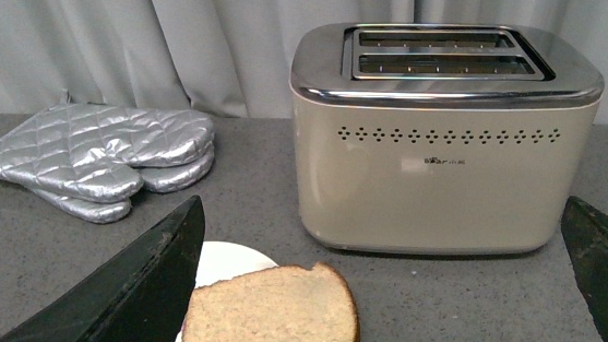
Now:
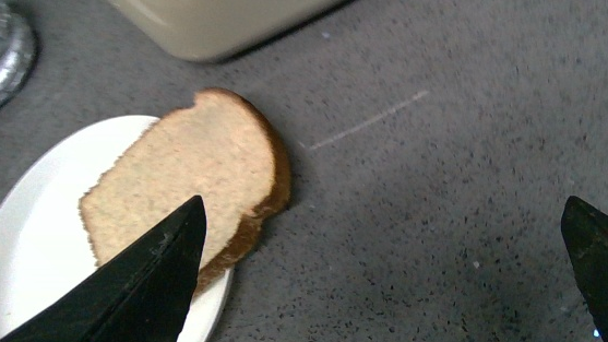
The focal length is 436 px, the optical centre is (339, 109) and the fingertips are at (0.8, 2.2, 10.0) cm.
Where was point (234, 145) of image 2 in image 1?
[327, 313]
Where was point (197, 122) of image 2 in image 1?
[307, 282]
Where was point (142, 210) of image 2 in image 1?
[236, 322]
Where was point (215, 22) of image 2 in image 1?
[349, 222]
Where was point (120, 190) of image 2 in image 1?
[226, 299]
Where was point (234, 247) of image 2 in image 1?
out of view
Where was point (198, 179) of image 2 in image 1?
[290, 323]
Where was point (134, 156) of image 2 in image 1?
[249, 281]
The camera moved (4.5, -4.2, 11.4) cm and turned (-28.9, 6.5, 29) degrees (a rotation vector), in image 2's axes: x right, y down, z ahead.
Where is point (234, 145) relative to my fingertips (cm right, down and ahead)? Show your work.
Match in image 1: (327, 313)
Lens distortion: small
Corrected for the turn = (327, 313) rotated by (28.9, -6.5, -29) degrees = (321, 82)
Parallax in x = 321 − 234 = 87 px
Pixels from centre = 321 − 339 = -18 px
Depth = (focal length × move right − pixels from centre × move ahead) / parallax = (436 × 4.5 − (-18) × 11.4) / 87 = (1962 − (-205.2)) / 87 = 2167.2 / 87 = 24.9 cm
Right of the camera = (x − centre x) × depth / focal length = (234 − 339) × 24.9 / 436 = -6.0 cm
Down from the camera = (y − centre y) × depth / focal length = (145 − 109) × 24.9 / 436 = 2.1 cm
Offset = (right, down, depth) − fingertips = (-6.0, 2.1, 24.9) − (0.8, 2.2, 10.0) = (-6.8, -0.1, 14.9) cm
Between the fingers? no
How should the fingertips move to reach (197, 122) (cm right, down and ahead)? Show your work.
Match in image 1: (307, 282)
Lens distortion: small
Corrected for the turn = (307, 282) rotated by (28.9, -6.5, -29) degrees = (291, 69)
Parallax in x = 291 − 197 = 94 px
Pixels from centre = 291 − 339 = -48 px
Depth = (focal length × move right − pixels from centre × move ahead) / parallax = (436 × 4.5 − (-48) × 11.4) / 94 = (1962 − (-547.2)) / 94 = 2509.2 / 94 = 26.7 cm
Right of the camera = (x − centre x) × depth / focal length = (197 − 339) × 26.7 / 436 = -8.7 cm
Down from the camera = (y − centre y) × depth / focal length = (122 − 109) × 26.7 / 436 = 0.8 cm
Offset = (right, down, depth) − fingertips = (-8.7, 0.8, 26.7) − (0.8, 2.2, 10.0) = (-9.5, -1.4, 16.7) cm
Between the fingers? no
